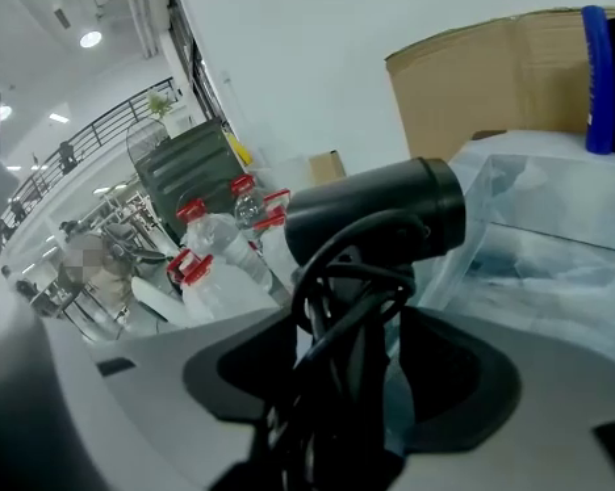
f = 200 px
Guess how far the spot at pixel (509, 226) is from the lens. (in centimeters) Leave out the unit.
21.9
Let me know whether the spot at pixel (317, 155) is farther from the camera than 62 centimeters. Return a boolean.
True
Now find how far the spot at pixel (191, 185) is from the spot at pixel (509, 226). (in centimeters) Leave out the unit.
116.7
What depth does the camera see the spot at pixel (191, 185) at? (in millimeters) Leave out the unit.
910
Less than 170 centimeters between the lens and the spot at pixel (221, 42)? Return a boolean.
True
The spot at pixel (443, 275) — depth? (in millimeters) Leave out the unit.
174
